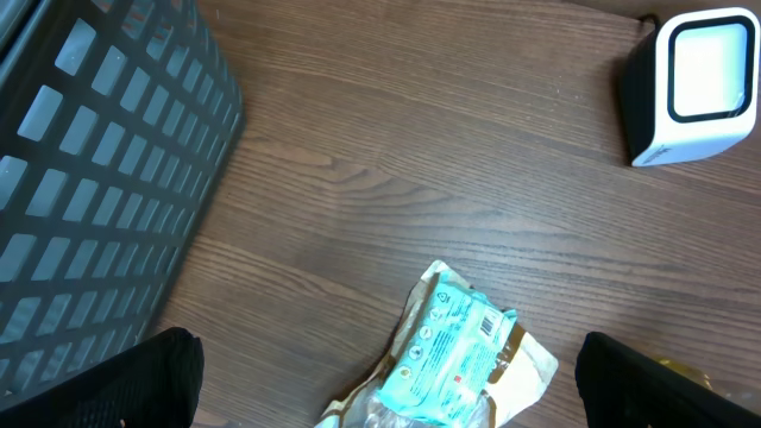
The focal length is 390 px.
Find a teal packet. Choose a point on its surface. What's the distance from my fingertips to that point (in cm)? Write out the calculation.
Where the fingertips would meet: pixel (378, 351), depth ≈ 9.5 cm
Teal packet: pixel (434, 384), depth ≈ 33.0 cm
Ahead = object depth - fingertip depth = 33.0 - 9.5 = 23.5 cm
Right of the fingertips ≈ 4.6 cm
Down from the fingertips ≈ 11.1 cm
Total distance = √(ahead² + right² + down²) = √(23.5² + 4.6² + 11.1²) = 26.4 cm
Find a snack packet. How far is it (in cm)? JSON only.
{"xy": [466, 369], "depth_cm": 33.2}
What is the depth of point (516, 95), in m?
0.418
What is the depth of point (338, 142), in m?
0.419
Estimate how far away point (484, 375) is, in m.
0.334
